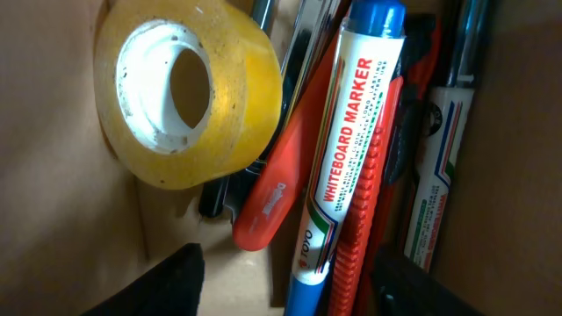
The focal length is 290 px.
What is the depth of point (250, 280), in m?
0.137
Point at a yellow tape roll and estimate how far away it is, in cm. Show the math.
Pixel: (188, 79)
Edges: (96, 94), (281, 94)
Size in the image = 281 − 96 = 185 px
Actual size ≈ 5.7 cm
Depth = focal length × actual size / size in the image = 290 × 5.7 / 185 = 8.9 cm
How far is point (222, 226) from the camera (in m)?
0.124
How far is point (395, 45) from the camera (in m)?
0.072
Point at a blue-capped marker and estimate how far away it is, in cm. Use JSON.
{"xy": [370, 40], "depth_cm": 7.0}
